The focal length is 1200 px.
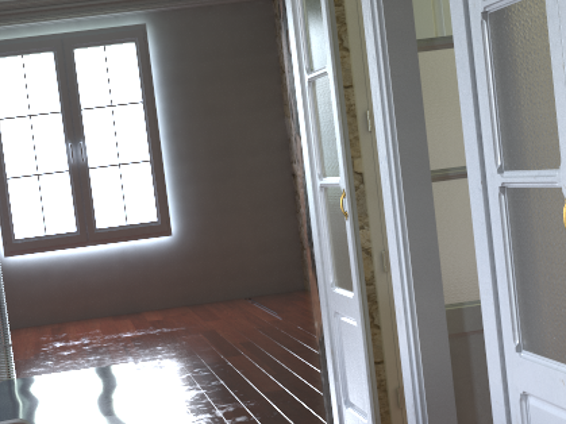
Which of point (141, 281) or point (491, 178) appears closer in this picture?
point (491, 178)

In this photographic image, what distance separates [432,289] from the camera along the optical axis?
394cm

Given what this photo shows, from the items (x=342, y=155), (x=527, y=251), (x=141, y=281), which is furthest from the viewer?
(x=141, y=281)

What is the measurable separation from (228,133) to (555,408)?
8.64 meters

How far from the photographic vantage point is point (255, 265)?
11.5 meters

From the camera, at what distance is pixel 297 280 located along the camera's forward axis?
1155 cm

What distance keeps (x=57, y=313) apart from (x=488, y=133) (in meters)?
8.51

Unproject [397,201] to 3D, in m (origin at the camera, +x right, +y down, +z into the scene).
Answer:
(0.37, -0.03, 3.92)

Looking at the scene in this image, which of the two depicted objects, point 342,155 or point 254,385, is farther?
point 254,385

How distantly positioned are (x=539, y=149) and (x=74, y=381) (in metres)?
1.70

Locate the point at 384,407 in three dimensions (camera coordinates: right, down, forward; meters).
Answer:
(0.44, 0.85, 5.26)

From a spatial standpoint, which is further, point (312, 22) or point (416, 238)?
point (312, 22)

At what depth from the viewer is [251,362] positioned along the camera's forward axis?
7.70 m

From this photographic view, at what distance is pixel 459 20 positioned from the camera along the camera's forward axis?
3148 millimetres

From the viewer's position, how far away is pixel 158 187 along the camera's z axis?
36.5 ft

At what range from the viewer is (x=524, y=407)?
308 centimetres

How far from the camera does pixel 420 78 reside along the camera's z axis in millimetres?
4034

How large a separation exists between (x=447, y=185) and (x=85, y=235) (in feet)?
24.1

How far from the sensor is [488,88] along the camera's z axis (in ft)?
10.0

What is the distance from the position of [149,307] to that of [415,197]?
299 inches

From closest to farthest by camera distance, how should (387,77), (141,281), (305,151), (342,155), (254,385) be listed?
(387,77), (342,155), (305,151), (254,385), (141,281)

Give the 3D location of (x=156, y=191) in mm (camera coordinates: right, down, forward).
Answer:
(-1188, -196, 11146)

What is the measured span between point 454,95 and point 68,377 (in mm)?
1580
